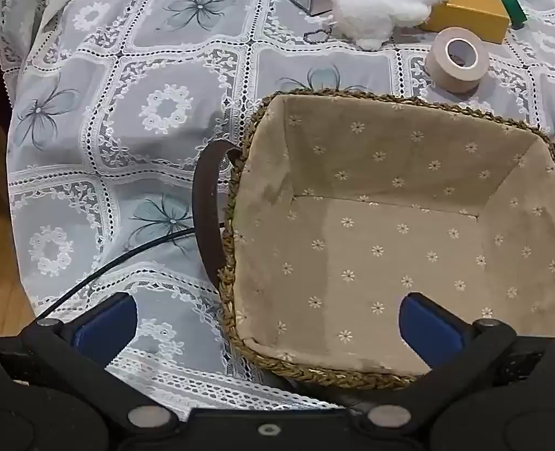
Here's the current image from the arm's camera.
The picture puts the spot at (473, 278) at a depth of 0.283 m.
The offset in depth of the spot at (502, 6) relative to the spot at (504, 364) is 0.216 m.
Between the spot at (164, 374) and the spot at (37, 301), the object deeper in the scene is the spot at (37, 301).
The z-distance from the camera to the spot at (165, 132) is 0.282 m.
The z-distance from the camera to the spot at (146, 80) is 0.300 m.
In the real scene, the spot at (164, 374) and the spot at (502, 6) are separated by 0.401 m, point to point.
